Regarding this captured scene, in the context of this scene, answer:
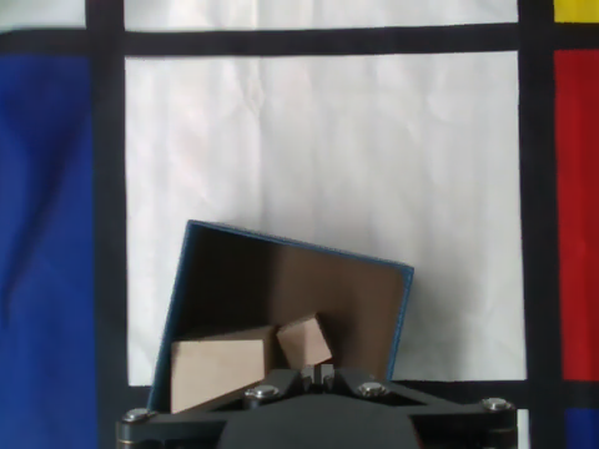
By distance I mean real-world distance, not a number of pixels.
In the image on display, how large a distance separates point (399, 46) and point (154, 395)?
11.82 inches

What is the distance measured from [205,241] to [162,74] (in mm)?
131

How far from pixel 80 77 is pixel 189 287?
182 mm

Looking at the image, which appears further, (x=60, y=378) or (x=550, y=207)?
(x=60, y=378)

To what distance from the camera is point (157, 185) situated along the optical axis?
434 mm

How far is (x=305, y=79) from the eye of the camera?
426 mm

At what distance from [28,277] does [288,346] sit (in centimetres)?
20.7

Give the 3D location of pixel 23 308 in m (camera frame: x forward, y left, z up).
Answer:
(0.440, 0.208, -0.063)

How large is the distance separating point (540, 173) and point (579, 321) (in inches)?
4.40

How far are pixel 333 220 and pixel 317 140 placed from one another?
62 mm

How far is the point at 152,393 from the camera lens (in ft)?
1.20

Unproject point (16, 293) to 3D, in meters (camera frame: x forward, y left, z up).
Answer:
(0.439, 0.213, -0.052)

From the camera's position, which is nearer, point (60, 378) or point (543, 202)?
point (543, 202)

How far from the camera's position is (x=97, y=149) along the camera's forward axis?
43.7cm

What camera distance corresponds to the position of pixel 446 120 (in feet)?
1.37

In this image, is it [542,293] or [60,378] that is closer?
[542,293]

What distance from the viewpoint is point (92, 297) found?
1.431ft

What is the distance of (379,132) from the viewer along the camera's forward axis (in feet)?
1.38

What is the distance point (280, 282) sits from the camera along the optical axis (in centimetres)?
42.4

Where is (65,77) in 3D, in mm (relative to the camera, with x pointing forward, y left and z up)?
(435, 176, 111)

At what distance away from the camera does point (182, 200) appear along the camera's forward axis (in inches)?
17.03
